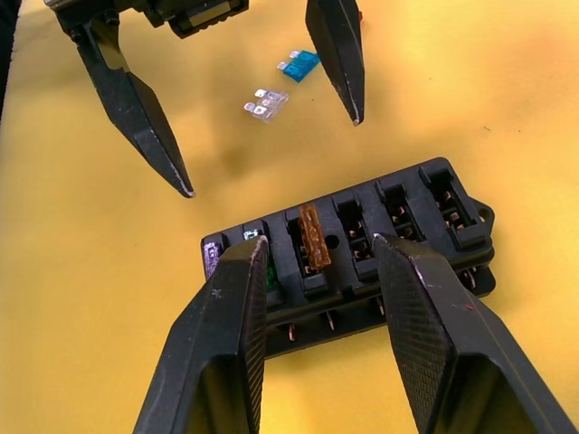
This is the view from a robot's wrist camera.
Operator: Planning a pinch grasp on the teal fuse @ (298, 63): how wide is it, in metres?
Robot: Roughly 0.019 metres.
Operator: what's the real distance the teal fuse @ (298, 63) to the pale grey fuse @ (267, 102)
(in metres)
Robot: Roughly 0.027 metres.
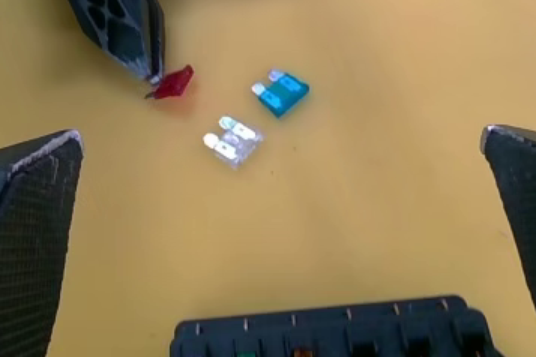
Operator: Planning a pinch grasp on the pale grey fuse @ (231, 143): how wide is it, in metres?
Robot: Roughly 0.016 metres.
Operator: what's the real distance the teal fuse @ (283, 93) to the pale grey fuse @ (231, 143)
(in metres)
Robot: Roughly 0.029 metres.
